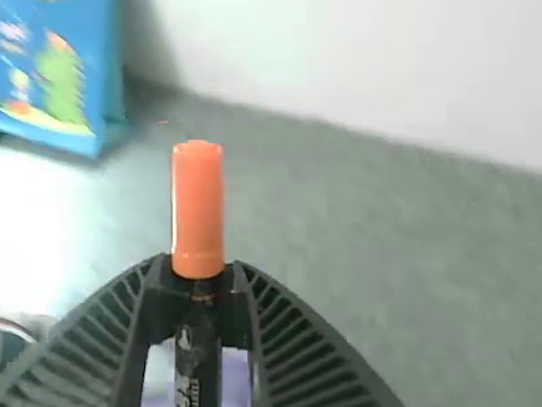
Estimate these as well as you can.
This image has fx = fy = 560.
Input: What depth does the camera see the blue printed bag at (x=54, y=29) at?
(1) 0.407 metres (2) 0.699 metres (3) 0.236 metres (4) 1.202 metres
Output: (2)
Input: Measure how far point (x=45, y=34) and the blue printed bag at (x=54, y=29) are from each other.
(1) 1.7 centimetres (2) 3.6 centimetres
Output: (1)
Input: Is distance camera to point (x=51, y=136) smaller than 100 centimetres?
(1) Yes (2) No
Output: (1)
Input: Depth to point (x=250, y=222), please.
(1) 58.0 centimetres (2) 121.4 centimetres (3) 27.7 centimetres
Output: (1)
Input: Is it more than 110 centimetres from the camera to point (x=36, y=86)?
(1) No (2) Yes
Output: (1)
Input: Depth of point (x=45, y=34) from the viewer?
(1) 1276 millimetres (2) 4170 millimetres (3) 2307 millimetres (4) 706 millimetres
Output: (4)
